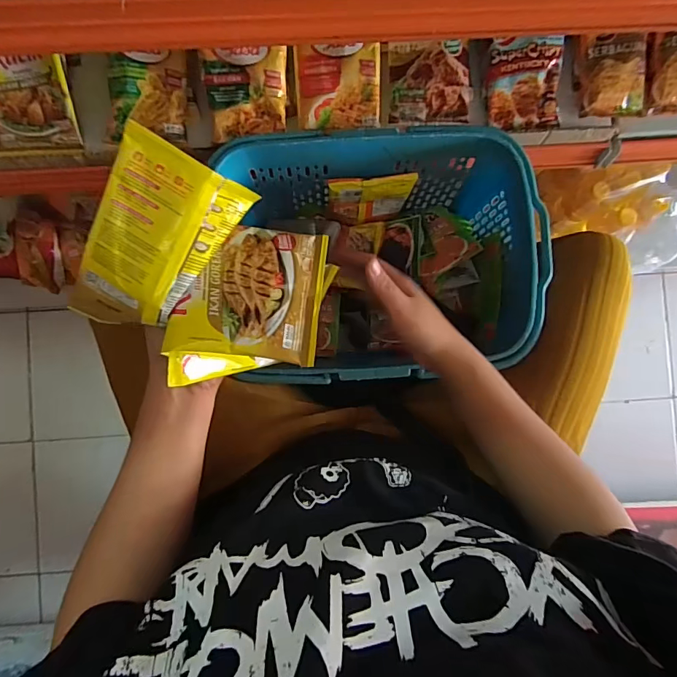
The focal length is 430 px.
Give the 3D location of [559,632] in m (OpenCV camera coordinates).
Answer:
(0.111, 0.148, 0.217)

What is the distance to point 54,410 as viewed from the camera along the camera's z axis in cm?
106.5

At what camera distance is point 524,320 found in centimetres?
48.6

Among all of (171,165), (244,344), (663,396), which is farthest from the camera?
(663,396)

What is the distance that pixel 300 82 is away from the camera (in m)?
0.52

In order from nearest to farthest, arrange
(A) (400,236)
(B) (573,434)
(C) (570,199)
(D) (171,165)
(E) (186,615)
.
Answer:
(E) (186,615) < (D) (171,165) < (B) (573,434) < (A) (400,236) < (C) (570,199)

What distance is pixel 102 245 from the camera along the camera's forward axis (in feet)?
0.90

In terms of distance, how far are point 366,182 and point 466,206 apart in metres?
0.17

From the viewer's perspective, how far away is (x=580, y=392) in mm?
459

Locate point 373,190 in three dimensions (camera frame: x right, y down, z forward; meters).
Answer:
(0.046, -0.197, 0.571)

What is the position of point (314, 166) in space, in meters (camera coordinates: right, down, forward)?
(-0.030, -0.216, 0.542)

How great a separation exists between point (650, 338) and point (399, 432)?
0.90 meters

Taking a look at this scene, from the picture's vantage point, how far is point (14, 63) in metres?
0.49

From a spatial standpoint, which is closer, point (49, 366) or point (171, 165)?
point (171, 165)

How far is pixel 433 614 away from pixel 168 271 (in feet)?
0.84

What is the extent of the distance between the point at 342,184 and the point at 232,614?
48.6cm

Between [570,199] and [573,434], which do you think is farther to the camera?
[570,199]

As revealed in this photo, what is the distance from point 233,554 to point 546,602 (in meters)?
0.18

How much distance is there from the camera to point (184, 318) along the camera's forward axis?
0.30 m

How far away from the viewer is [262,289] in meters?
0.30

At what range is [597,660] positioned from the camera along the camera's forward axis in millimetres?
207

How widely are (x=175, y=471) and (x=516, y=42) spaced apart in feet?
1.96

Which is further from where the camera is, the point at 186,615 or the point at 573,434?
the point at 573,434
